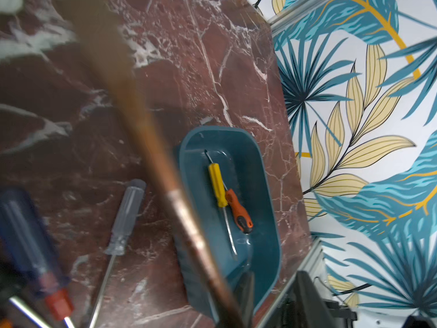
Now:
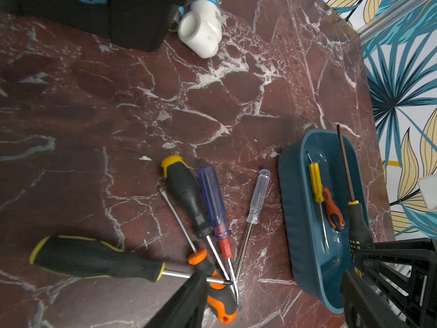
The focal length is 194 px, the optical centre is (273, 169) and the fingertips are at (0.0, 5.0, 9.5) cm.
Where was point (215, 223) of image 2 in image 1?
[32, 274]
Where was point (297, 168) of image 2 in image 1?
[177, 175]
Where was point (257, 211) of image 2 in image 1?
[124, 237]
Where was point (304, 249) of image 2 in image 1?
[195, 270]
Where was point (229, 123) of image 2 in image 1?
[64, 119]
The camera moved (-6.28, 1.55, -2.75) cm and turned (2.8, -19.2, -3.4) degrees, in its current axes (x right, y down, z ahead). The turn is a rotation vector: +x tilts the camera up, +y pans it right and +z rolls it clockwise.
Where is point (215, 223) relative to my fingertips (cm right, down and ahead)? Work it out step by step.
Match in image 1: (32, 274)
Lens distortion: small
Corrected for the turn = (32, 274) rotated by (-2.8, 19.2, 3.4) degrees = (145, 247)
Parallax in x = 145 - 215 = -70 px
Pixels from centre = 145 - 273 = -128 px
Depth = (focal length × move right - pixels from centre × move ahead) / parallax = (194 × (-6.28) - (-128) × (-2.75)) / (-70) = (-1218.32 - 352) / (-70) = -1570.32 / (-70) = 22.4 cm
Right of the camera ≈ -6.7 cm
Down from the camera ≈ 5.8 cm
From the fingertips = (right, down, depth) - fingertips = (-6.7, 5.8, 22.4) - (0.0, 5.0, 9.5) = (-6.7, 0.8, 12.9) cm
Between the fingers? no
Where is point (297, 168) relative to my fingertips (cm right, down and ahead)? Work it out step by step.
Match in image 1: (177, 175)
Lens distortion: small
Corrected for the turn = (177, 175) rotated by (-2.8, 19.2, 3.4) degrees = (248, 180)
Parallax in x = 248 - 297 = -49 px
Pixels from centre = 248 - 273 = -25 px
Depth = (focal length × move right - pixels from centre × move ahead) / parallax = (194 × (-6.28) - (-25) × (-2.75)) / (-49) = (-1218.32 - 68.75) / (-49) = -1287.07 / (-49) = 26.3 cm
Right of the camera = (x - centre x) × depth / focal length = (297 - 273) × 26.3 / 194 = 3.3 cm
Down from the camera = (y - centre y) × depth / focal length = (168 - 169) × 26.3 / 194 = -0.1 cm
From the fingertips = (right, down, depth) - fingertips = (3.3, -0.1, 26.3) - (0.0, 5.0, 9.5) = (3.3, -5.1, 16.8) cm
Between the fingers? no
